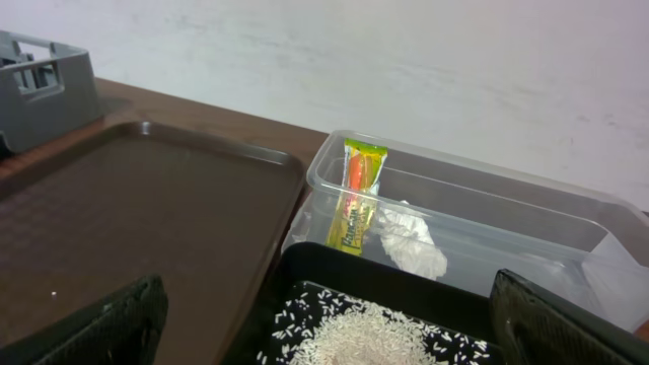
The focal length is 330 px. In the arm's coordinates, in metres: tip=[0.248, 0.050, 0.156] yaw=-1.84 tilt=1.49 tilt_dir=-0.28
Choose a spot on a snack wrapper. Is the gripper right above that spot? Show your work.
Snack wrapper: pixel (366, 155)
Spot straight below the gripper: below the image
Offset right in the image: about 0.056 m
Offset up in the image: about 0.253 m
Image right, in the arm's axes = (cos(yaw), sin(yaw)) = (cos(-1.84), sin(-1.84)) = (-0.266, -0.964)
Image up, in the arm's axes = (-sin(yaw), cos(yaw)) = (0.964, -0.266)
Move = offset right * image right + offset up * image up = 0.056 * (-0.266, -0.964) + 0.253 * (0.964, -0.266) = (0.229, -0.121) m
New position = tip + move = (0.248, 0.050) + (0.229, -0.121) = (0.477, -0.071) m
Length of the move = sqrt(0.229^2 + (-0.121)^2) = 0.259 m
Lined up (within 0.02 m)? 0.259 >= 0.02, so no
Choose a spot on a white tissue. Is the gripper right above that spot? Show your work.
White tissue: pixel (409, 244)
Spot straight below the gripper: below the image
Offset right in the image: about 0.104 m
Offset up in the image: about 0.191 m
Image right, in the arm's axes = (cos(yaw), sin(yaw)) = (cos(-1.84), sin(-1.84)) = (-0.266, -0.964)
Image up, in the arm's axes = (-sin(yaw), cos(yaw)) = (0.964, -0.266)
Move = offset right * image right + offset up * image up = 0.104 * (-0.266, -0.964) + 0.191 * (0.964, -0.266) = (0.156, -0.151) m
New position = tip + move = (0.248, 0.050) + (0.156, -0.151) = (0.404, -0.101) m
Length of the move = sqrt(0.156^2 + (-0.151)^2) = 0.217 m
Lined up (within 0.02 m)? 0.217 >= 0.02, so no
